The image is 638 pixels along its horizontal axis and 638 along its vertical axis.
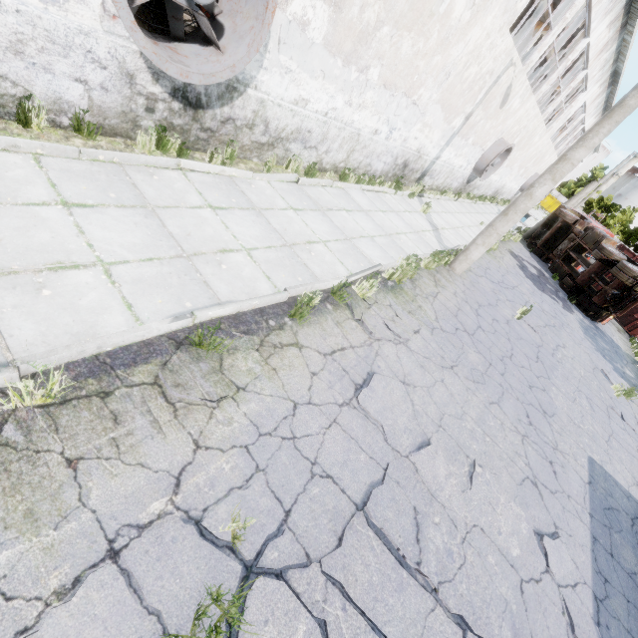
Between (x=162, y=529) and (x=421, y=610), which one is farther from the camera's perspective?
(x=421, y=610)

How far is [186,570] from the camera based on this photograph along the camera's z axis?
223cm

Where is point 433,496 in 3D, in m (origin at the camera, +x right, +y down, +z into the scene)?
(1.36, 2.12, 3.79)

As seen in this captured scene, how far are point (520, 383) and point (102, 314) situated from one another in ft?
25.5

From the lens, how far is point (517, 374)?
725cm

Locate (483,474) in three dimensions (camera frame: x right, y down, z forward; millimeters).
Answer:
(2273, 2135, 4395)

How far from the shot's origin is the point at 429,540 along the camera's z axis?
10.9 feet

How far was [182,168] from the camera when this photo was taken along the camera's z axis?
5590 millimetres

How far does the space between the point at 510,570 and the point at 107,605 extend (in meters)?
4.09

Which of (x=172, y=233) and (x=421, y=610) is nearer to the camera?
(x=421, y=610)

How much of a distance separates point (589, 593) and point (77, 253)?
7.40 meters

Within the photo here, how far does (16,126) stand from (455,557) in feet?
24.5

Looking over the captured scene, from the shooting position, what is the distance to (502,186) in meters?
25.9

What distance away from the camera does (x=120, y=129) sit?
201 inches

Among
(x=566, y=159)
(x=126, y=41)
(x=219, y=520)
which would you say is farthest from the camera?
(x=566, y=159)

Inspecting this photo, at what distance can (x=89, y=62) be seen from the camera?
4254 millimetres

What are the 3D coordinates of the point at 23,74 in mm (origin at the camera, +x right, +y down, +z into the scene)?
(-3663, -3033, 3953)

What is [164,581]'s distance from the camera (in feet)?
7.03

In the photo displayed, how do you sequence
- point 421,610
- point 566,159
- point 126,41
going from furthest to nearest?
point 566,159 → point 126,41 → point 421,610

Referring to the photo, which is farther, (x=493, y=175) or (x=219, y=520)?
(x=493, y=175)

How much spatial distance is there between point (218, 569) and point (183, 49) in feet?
21.3

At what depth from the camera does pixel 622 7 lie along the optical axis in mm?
13773

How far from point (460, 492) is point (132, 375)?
156 inches
